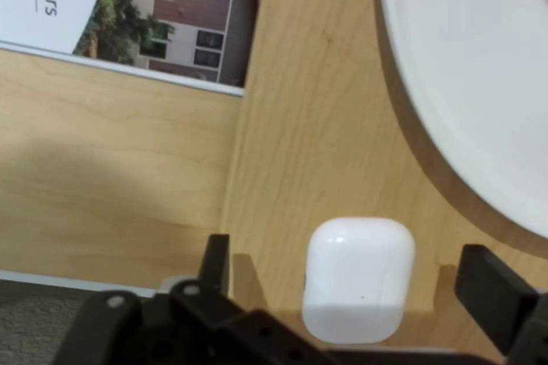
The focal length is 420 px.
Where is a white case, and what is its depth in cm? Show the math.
Position in the image: (359, 279)
Edges: (305, 275), (408, 286)
Size in pixels = √((408 - 305)² + (286 - 275)²) = 104 px
Actual size ≈ 4.2 cm
Distance from the camera = focal length × actual size / size in pixels = 420 × 4.2 / 104 = 17.0 cm
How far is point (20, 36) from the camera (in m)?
0.18
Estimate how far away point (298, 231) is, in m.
0.18
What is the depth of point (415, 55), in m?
0.15
